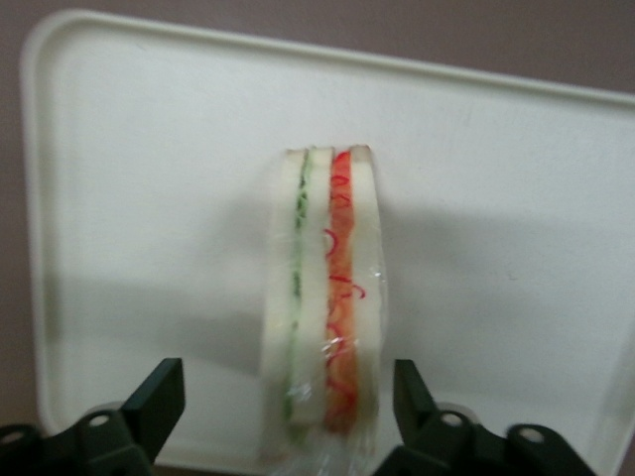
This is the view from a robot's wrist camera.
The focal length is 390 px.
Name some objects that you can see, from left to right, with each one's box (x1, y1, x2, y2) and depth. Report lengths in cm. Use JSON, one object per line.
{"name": "white tray", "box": [23, 11, 635, 475], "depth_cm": 21.8}
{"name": "wrapped sandwich", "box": [261, 146, 385, 459], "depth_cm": 14.8}

